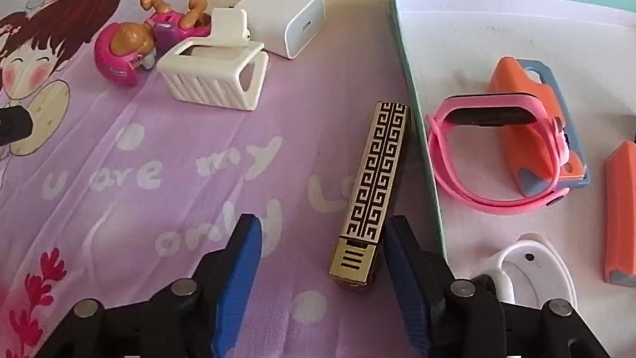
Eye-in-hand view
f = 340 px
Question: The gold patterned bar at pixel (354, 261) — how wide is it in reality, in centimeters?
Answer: 1.5 cm

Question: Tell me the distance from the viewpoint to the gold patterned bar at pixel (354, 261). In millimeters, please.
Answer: 117 mm

